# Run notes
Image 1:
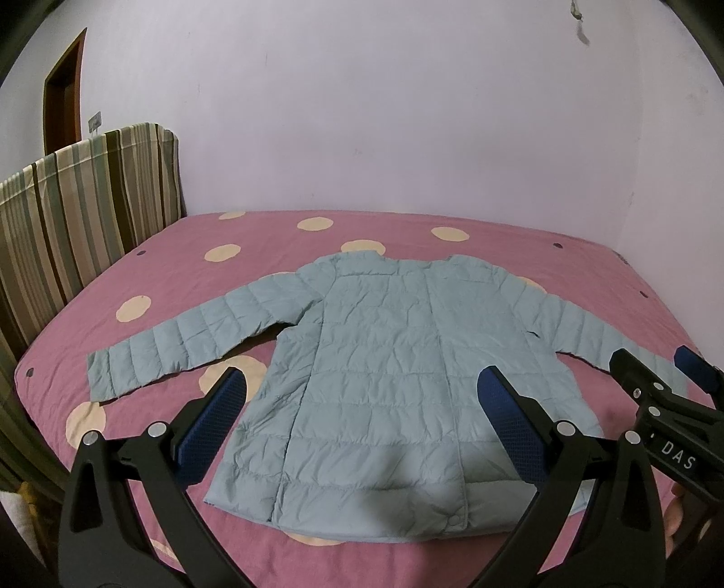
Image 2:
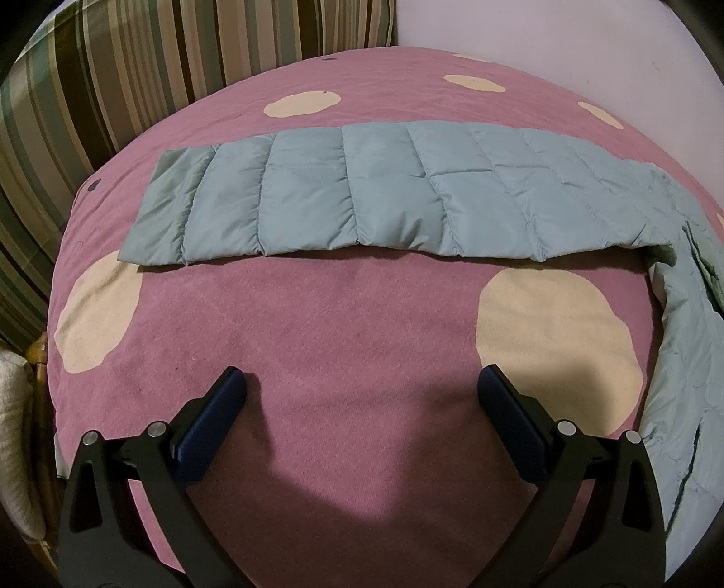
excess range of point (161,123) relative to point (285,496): 0.28 m
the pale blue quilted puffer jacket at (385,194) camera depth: 0.15 m
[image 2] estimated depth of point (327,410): 0.10 m
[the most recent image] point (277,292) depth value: 0.13 m
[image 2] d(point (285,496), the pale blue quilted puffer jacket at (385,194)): 0.15 m
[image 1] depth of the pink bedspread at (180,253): 0.70 m
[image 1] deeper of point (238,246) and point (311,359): point (238,246)
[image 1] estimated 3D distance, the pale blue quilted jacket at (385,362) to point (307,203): 0.73 m
